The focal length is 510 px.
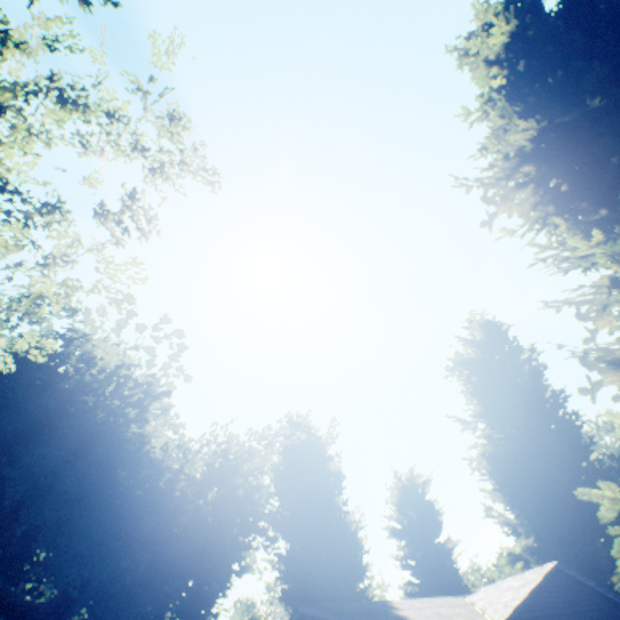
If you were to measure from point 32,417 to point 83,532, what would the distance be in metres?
6.30

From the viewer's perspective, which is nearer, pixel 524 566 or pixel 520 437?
pixel 524 566

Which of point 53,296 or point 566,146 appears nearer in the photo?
point 566,146

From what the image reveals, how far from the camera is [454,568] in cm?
3390

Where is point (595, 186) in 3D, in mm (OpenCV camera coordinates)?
(4926, -2111, 8578)

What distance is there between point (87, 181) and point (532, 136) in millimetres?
9540

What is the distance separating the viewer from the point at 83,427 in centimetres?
2669

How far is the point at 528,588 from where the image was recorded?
2003 centimetres

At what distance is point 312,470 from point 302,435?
216 inches

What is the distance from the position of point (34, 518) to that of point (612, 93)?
29.2 m

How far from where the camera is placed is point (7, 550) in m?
35.4

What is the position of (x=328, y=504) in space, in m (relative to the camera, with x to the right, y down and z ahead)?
(1.29, 12.68, 32.59)

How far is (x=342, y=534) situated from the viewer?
30.3 m

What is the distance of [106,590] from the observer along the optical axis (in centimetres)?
3081

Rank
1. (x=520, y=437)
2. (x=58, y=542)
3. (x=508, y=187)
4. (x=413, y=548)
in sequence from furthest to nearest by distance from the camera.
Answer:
(x=413, y=548), (x=520, y=437), (x=58, y=542), (x=508, y=187)

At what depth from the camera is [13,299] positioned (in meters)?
33.2

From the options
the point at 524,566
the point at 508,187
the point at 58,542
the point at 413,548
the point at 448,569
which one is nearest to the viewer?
the point at 508,187

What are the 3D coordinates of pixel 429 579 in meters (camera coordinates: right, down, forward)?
(8.45, 18.99, 34.50)

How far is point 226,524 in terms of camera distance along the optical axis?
32.0 metres

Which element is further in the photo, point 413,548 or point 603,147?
point 413,548

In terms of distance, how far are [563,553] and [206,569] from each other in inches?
829

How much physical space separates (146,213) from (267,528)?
23598mm

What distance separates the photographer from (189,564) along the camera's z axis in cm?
3387
